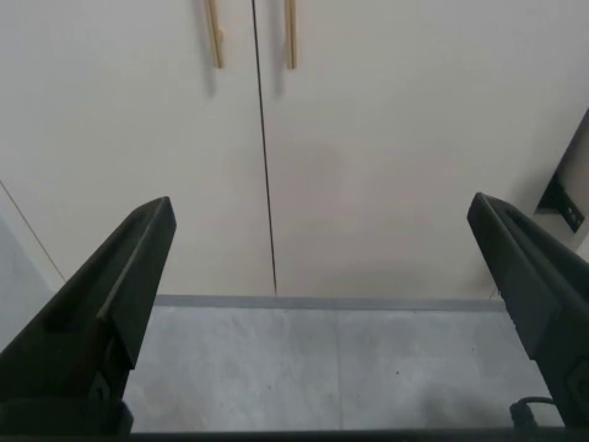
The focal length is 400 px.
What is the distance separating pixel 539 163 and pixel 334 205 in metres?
0.286

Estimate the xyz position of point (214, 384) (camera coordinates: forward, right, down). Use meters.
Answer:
(0.743, -0.151, 0.308)

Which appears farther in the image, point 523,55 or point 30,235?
point 30,235

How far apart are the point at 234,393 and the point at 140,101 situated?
0.532m

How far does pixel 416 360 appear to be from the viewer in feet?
2.529

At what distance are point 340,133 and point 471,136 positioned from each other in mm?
170

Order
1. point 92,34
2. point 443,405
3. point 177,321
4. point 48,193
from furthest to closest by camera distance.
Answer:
1. point 177,321
2. point 443,405
3. point 48,193
4. point 92,34

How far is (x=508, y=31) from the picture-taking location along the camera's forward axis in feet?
1.397

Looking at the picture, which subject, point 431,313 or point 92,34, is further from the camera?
point 431,313

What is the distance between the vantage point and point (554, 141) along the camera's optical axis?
51.7 centimetres

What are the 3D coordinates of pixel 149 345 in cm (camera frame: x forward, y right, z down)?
(80.4, -29.6, 25.3)

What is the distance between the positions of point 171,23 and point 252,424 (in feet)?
2.077

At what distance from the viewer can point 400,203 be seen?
0.592 metres

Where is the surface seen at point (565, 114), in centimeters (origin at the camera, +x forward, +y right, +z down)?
(49.1, 33.7, -13.2)

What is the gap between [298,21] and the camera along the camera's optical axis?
424 millimetres

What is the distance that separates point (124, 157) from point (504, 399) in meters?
0.762

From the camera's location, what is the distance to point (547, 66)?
0.451 meters

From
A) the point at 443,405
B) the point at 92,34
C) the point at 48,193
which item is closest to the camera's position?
the point at 92,34

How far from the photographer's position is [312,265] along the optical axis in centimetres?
69.3

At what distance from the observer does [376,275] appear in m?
0.708

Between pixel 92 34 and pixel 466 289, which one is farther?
pixel 466 289

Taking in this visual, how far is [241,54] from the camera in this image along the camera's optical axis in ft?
1.473

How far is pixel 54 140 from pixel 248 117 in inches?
10.60
